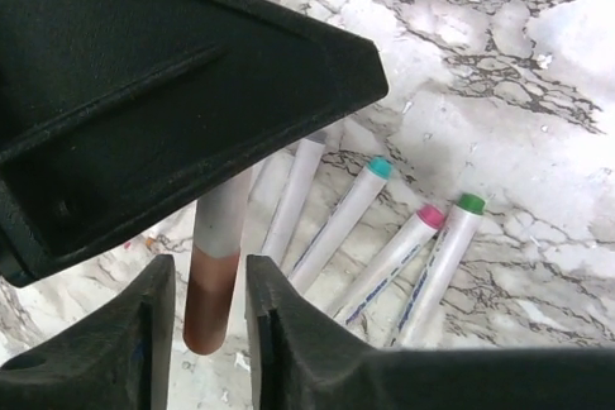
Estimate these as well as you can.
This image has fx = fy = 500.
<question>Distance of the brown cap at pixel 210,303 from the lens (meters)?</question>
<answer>about 0.13m</answer>
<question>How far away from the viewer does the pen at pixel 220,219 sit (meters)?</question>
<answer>about 0.12m</answer>
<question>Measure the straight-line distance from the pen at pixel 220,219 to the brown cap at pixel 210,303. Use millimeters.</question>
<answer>about 24mm</answer>
